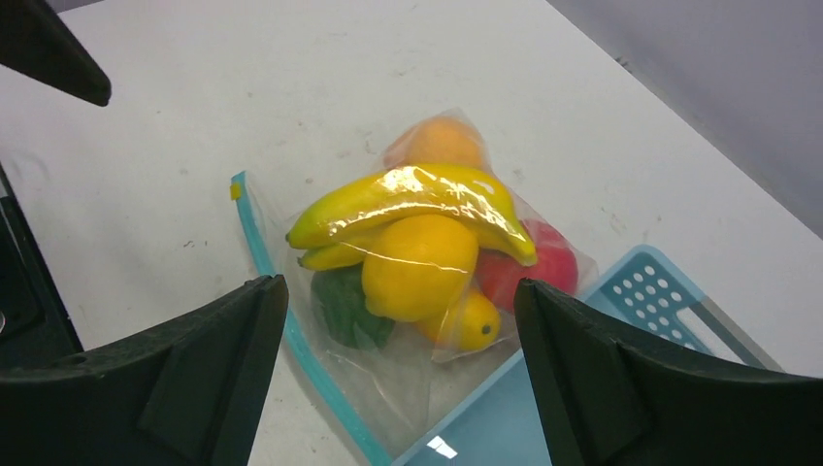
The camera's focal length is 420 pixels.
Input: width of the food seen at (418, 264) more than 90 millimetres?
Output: no
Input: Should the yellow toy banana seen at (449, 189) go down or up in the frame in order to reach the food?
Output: down
